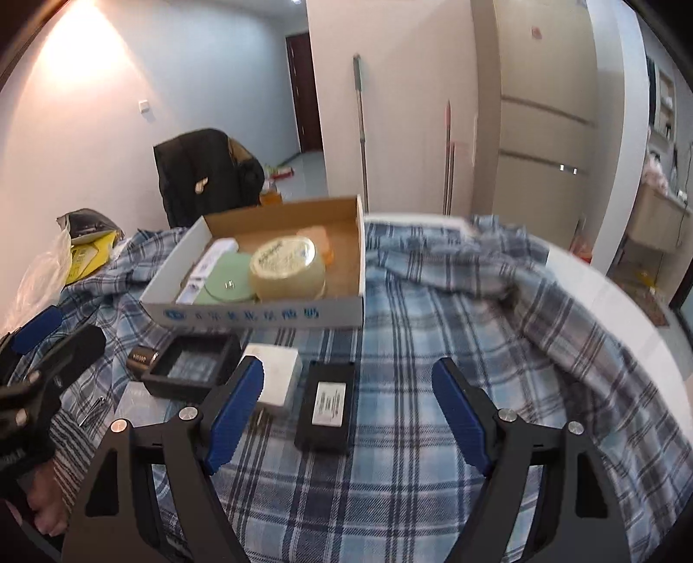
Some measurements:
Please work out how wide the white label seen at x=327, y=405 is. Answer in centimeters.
1.9 cm.
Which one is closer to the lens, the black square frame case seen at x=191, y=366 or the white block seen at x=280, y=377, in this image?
The white block.
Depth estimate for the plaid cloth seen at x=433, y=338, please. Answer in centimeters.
21.5 cm.
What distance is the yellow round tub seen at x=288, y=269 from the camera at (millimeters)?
222 mm.
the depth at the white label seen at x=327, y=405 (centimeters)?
16.1 cm.
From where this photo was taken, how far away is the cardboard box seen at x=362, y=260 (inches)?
9.2 in.
